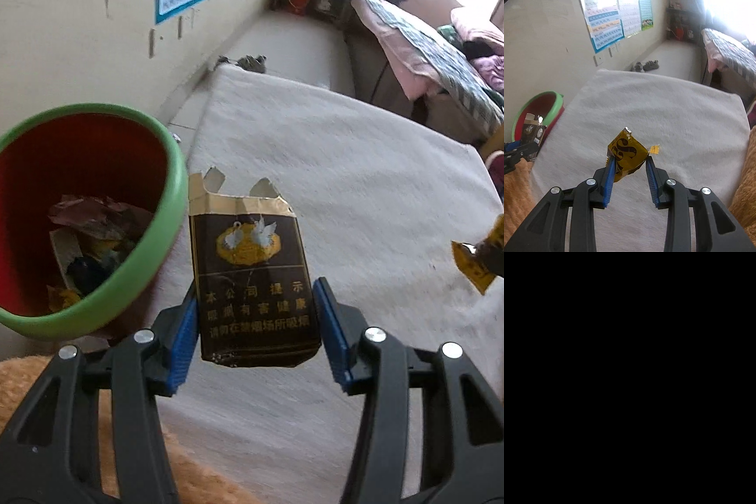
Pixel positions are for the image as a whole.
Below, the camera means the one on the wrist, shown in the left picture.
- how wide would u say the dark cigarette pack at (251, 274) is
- ~4.8 cm
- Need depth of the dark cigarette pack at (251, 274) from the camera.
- ~10.9 cm
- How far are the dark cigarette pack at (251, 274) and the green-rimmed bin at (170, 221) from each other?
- ~9.4 cm
